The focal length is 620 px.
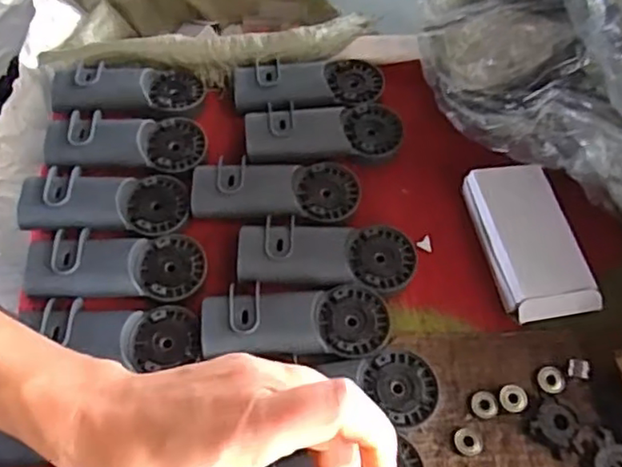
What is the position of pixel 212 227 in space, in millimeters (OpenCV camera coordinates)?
(-98, -6, 607)

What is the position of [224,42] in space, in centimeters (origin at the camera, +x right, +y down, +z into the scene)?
(-9.7, -21.3, 67.4)

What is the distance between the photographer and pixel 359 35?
2.298 ft

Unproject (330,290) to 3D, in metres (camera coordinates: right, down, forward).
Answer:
(0.016, 0.050, 0.559)

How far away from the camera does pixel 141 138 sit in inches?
24.25

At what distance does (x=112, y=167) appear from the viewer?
60.9cm

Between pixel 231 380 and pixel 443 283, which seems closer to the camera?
pixel 231 380

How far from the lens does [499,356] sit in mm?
565

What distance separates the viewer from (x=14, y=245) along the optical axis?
73.1 cm

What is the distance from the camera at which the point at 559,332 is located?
57.6cm

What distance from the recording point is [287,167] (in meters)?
0.60

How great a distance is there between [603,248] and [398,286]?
206mm

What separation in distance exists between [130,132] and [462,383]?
39.2cm

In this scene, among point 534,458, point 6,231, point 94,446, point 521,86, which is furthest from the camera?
point 6,231

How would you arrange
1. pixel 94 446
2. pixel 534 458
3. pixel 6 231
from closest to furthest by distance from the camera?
1. pixel 94 446
2. pixel 534 458
3. pixel 6 231

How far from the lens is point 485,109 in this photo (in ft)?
2.03

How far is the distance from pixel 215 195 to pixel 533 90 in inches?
12.56

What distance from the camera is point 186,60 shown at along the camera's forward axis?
677 mm

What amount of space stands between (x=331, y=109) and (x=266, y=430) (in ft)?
1.47

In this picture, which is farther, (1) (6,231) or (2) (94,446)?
(1) (6,231)

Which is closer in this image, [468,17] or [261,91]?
[468,17]

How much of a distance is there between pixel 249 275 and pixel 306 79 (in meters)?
0.23

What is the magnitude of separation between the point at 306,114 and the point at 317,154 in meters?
0.05
